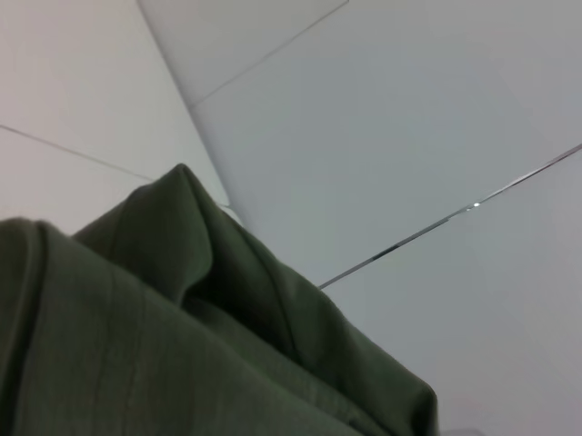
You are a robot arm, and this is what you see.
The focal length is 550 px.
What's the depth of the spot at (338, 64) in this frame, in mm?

848 mm

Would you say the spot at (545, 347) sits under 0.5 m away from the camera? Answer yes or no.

no

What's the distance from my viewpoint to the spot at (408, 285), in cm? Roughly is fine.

78 cm

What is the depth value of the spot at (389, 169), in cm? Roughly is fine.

81 cm

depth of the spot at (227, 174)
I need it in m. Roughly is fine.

0.89 m

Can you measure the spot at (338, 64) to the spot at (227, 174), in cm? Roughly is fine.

24 cm

